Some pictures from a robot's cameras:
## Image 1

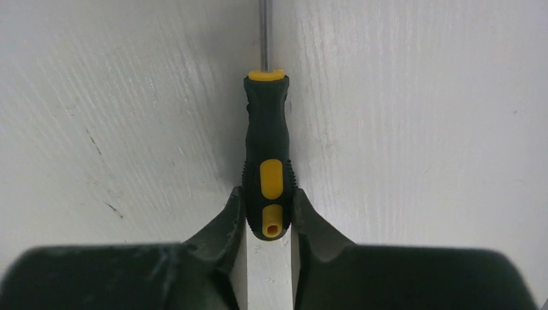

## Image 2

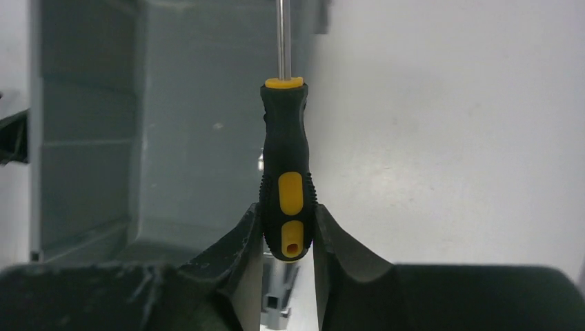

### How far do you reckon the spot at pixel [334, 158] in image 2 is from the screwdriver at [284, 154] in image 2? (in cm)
31.9 centimetres.

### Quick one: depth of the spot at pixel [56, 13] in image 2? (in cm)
31.7 centimetres.

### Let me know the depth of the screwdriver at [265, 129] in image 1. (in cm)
11.7 centimetres.

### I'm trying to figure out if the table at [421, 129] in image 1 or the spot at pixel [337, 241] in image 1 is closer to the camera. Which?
The spot at pixel [337, 241] in image 1.

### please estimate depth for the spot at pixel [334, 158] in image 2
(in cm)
43.3 centimetres.

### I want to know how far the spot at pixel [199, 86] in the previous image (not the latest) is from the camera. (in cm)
11.9 centimetres.

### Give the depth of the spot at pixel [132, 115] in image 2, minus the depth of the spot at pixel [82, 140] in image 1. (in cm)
32.4 centimetres.

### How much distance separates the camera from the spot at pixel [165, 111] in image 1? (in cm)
12.3 centimetres.

